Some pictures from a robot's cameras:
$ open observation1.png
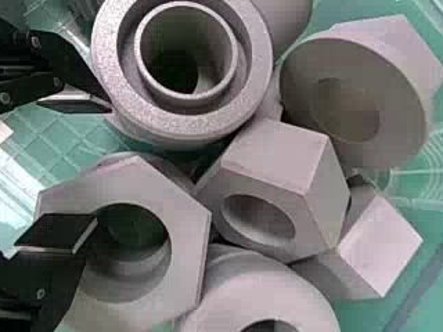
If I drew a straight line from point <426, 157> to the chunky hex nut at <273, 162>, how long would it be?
0.160 m

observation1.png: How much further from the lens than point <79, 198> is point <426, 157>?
0.089 m

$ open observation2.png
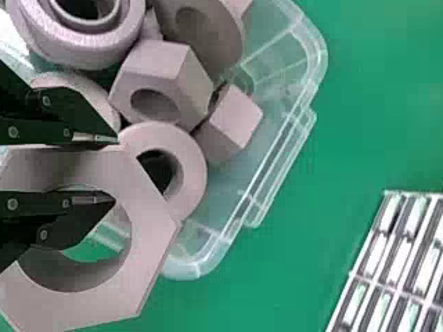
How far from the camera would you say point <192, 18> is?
0.291 m

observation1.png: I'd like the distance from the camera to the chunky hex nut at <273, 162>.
0.166 m

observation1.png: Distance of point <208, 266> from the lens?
0.189 m

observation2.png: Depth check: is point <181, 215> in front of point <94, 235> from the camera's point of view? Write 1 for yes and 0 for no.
0

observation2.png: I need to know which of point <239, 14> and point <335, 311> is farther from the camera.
point <335, 311>

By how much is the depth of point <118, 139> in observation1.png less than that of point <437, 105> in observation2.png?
0.348 m

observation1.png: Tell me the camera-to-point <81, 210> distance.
0.152 m

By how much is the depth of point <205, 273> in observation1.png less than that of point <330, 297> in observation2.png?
0.299 m

